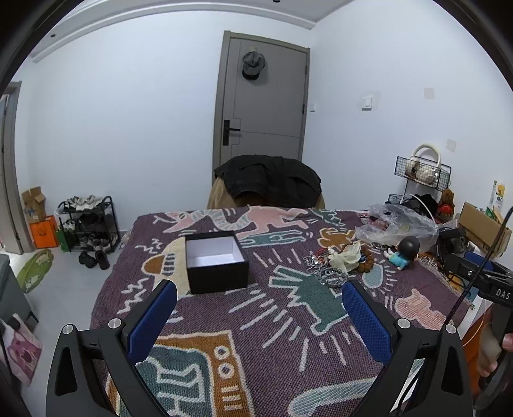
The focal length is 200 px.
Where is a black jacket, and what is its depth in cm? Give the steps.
Position in the image: (269, 183)
Endpoints: (215, 170), (321, 188)
Span in the image = √((321 - 215)² + (188 - 170)²) = 108 px
True span ≈ 49.4 cm
Depth = focal length × true span / span in the image = 200 × 49.4 / 108 = 91.5 cm
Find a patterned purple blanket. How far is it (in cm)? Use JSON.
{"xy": [273, 321], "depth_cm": 27.9}
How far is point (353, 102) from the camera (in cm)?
109.7
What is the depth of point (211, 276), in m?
0.309
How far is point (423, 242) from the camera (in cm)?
41.1
